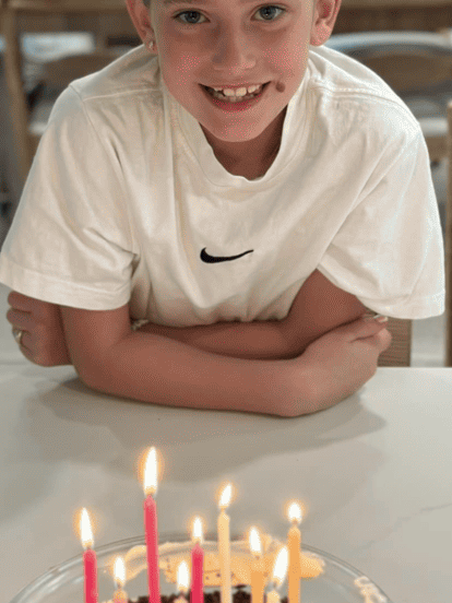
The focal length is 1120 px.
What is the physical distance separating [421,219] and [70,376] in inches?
14.6

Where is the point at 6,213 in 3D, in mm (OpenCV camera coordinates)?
(-678, -271, 3435)

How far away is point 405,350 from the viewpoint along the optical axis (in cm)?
125

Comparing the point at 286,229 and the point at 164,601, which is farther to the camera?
the point at 286,229

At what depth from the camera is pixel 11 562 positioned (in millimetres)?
759

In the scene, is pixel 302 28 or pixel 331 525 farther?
pixel 302 28

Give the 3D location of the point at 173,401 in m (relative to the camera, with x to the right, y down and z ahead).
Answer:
(-0.05, 0.09, 0.98)

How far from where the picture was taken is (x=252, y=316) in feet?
3.81

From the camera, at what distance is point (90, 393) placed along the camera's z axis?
1.00 meters

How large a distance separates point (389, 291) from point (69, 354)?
32 cm

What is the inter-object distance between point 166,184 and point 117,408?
224 mm

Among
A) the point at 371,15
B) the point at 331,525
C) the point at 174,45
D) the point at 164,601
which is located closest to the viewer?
the point at 164,601

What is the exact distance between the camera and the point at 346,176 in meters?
1.06

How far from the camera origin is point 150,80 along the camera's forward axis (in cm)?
107

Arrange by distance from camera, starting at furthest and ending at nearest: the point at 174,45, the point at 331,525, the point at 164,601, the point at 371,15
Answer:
1. the point at 371,15
2. the point at 174,45
3. the point at 331,525
4. the point at 164,601

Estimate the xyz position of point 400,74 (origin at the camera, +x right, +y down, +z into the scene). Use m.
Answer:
(0.42, -0.54, 2.68)

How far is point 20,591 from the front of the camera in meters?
0.67

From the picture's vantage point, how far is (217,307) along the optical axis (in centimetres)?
114

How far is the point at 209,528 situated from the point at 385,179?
1.39 ft

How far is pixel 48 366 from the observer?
44.2 inches

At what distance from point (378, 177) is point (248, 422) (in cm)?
28

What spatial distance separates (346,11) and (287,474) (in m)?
1.99
